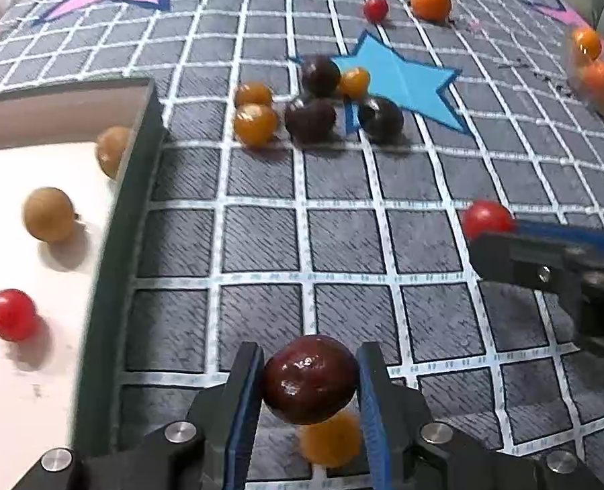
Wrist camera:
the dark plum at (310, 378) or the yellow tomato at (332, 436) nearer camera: The dark plum.
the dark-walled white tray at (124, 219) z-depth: 16 centimetres.
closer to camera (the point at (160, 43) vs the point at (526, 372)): The point at (526, 372).
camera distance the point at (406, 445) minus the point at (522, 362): -9 centimetres.
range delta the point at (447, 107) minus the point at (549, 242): 14 centimetres.
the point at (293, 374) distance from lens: 10 centimetres.
